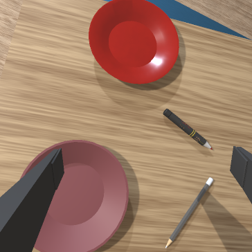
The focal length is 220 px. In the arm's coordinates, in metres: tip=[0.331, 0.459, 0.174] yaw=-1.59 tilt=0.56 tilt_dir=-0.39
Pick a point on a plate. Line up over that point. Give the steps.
Plate: at (83, 200)
Where the gripper would land: (109, 152)
Error right in the image ≈ -0.033 m
Error up in the image ≈ -0.064 m
Image right, in the arm's axes = (cos(yaw), sin(yaw)) = (cos(-1.59), sin(-1.59)) = (-0.019, -1.000)
Image up, in the arm's axes = (-sin(yaw), cos(yaw)) = (1.000, -0.019)
Move = error right · image right + error up · image up = -0.033 · (-0.019, -1.000) + (-0.064) · (1.000, -0.019) = (-0.063, 0.034) m
Goal = tip + move = (0.331, 0.459) + (-0.063, 0.034) = (0.268, 0.493) m
Distance to move = √((-0.063)² + 0.034²) = 0.072 m
Lined up before moving (within 0.02 m)? 0.072 ≥ 0.02, so no
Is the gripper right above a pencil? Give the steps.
Pencil: at (189, 211)
Where the gripper would land: (109, 152)
Error right in the image ≈ 0.122 m
Error up in the image ≈ -0.089 m
Image right, in the arm's axes = (cos(yaw), sin(yaw)) = (cos(-1.59), sin(-1.59)) = (-0.019, -1.000)
Image up, in the arm's axes = (-sin(yaw), cos(yaw)) = (1.000, -0.019)
Move = error right · image right + error up · image up = 0.122 · (-0.019, -1.000) + (-0.089) · (1.000, -0.019) = (-0.091, -0.120) m
Goal = tip + move = (0.331, 0.459) + (-0.091, -0.120) = (0.240, 0.339) m
Distance to move = √((-0.091)² + (-0.120)²) = 0.151 m
Lined up (within 0.02 m)? 0.151 ≥ 0.02, so no
